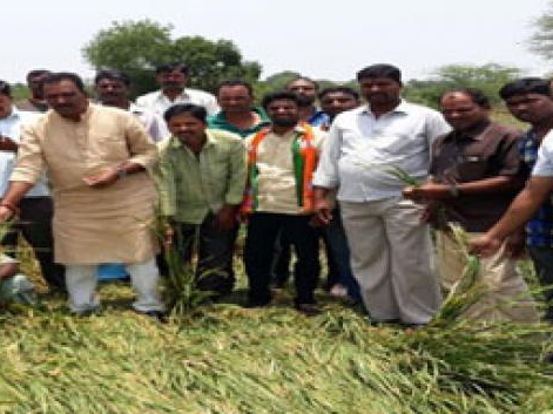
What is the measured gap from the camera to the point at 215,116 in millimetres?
5202

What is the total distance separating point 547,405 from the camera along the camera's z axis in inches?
114

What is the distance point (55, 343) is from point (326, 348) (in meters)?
1.32

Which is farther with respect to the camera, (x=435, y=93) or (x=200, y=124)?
(x=435, y=93)

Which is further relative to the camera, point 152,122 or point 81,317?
point 152,122

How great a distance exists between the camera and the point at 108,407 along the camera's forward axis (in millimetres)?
3109

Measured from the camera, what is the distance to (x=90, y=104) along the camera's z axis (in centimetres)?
446

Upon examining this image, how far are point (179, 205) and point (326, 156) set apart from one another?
90 centimetres

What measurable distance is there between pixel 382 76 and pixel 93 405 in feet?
7.82

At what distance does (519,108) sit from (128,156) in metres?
2.09

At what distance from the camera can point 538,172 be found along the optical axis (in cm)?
393

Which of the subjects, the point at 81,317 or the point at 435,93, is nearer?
the point at 81,317

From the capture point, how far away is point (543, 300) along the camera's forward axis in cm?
428

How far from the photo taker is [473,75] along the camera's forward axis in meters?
64.8

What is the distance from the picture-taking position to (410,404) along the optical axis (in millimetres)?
3434

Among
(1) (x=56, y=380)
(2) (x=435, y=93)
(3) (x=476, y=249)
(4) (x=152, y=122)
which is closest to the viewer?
(1) (x=56, y=380)

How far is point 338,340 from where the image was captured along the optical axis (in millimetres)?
3994

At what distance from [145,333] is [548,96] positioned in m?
2.41

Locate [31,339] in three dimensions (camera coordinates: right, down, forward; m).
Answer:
(-1.22, 0.66, 3.79)

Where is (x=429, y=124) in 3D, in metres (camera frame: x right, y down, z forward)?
(0.82, -0.45, 4.56)

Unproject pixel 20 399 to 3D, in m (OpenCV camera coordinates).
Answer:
(-1.02, 0.78, 3.05)

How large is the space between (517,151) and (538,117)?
198 millimetres

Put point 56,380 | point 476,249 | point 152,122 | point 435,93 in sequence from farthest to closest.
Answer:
point 435,93
point 152,122
point 476,249
point 56,380
